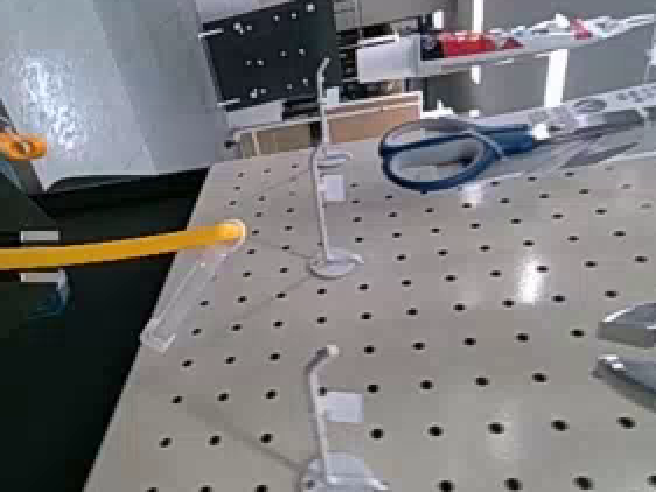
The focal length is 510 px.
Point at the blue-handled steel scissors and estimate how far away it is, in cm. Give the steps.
Position in the image: (470, 143)
Edges: (383, 161), (644, 124)
Size in pixels = √((644 − 383)² + (161 − 124)²) = 264 px
True size ≈ 14.3 cm
Depth = focal length × true size / size in pixels = 510 × 14.3 / 264 = 27.6 cm
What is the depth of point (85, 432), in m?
0.322
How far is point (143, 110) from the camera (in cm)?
336.3
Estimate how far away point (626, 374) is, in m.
0.159
